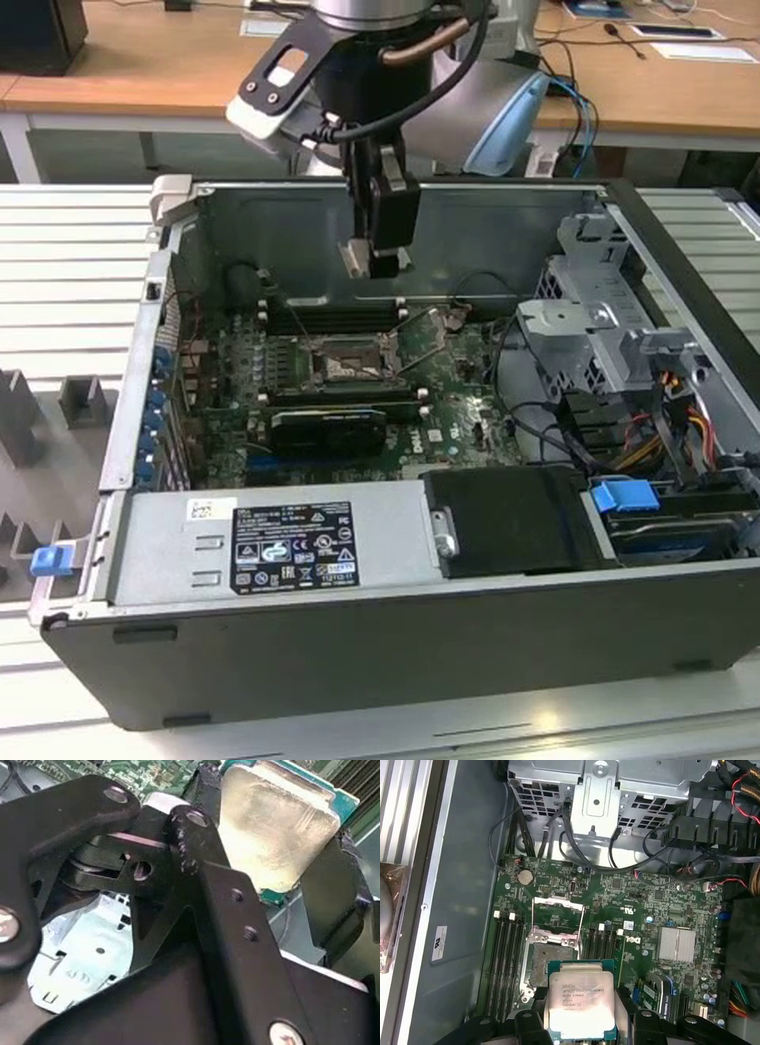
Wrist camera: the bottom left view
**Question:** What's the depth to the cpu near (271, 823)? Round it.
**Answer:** 14 centimetres

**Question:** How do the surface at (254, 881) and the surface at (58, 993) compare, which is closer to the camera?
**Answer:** the surface at (254, 881)

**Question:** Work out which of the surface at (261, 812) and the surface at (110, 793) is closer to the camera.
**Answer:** the surface at (110, 793)

